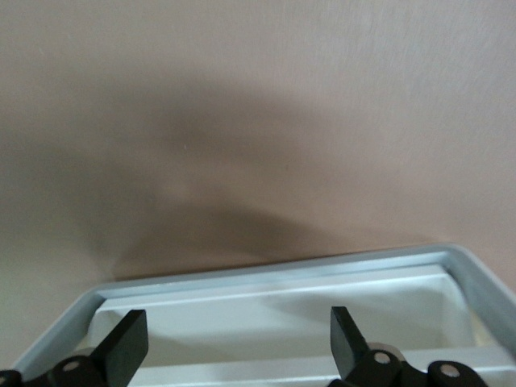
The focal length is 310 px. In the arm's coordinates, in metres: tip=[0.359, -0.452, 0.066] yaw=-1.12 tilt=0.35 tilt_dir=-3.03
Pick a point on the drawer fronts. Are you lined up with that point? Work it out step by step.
Drawer fronts: at (274, 306)
Spot straight below the gripper: (257, 243)
Gap right in the image ~ 0.015 m
Gap up in the image ~ -0.032 m
Image right, in the arm's axes = (cos(yaw), sin(yaw)) = (cos(-1.12), sin(-1.12)) = (0.436, -0.900)
Image up, in the arm's axes = (-sin(yaw), cos(yaw)) = (0.900, 0.436)
Move = gap right * image right + gap up * image up = 0.015 * (0.436, -0.900) + (-0.032) * (0.900, 0.436) = (-0.022, -0.027) m
Target = tip + move = (0.359, -0.452) + (-0.022, -0.027) = (0.337, -0.479) m
Distance to move = sqrt((-0.022)**2 + (-0.027)**2) = 0.035 m
Lined up (within 0.02 m)? 0.035 >= 0.02, so no
